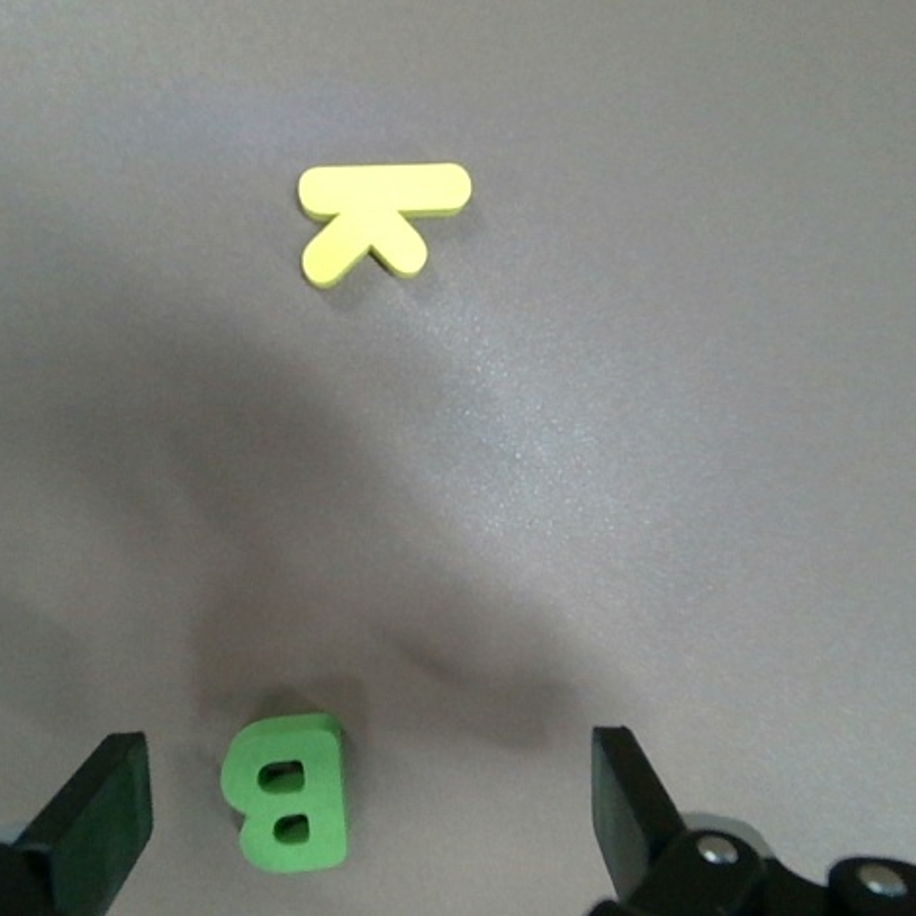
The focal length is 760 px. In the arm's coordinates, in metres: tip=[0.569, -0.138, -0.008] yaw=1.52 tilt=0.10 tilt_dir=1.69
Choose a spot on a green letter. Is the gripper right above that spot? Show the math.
Green letter: pixel (282, 776)
Where the gripper would land: (372, 743)
Gap right in the picture ~ -0.019 m
Gap up in the picture ~ -0.003 m
Picture right, in the arm's axes = (cos(yaw), sin(yaw)) = (cos(1.52), sin(1.52)) = (0.051, 0.999)
Picture up, in the arm's axes = (-sin(yaw), cos(yaw)) = (-0.999, 0.051)
Move = gap right * picture right + gap up * picture up = -0.019 * (0.051, 0.999) + (-0.003) * (-0.999, 0.051) = (0.002, -0.019) m
Goal = tip + move = (0.569, -0.138) + (0.002, -0.019) = (0.571, -0.157) m
Distance to move = sqrt(0.002**2 + (-0.019)**2) = 0.019 m
Lined up (within 0.02 m)? 0.019 < 0.02, so yes
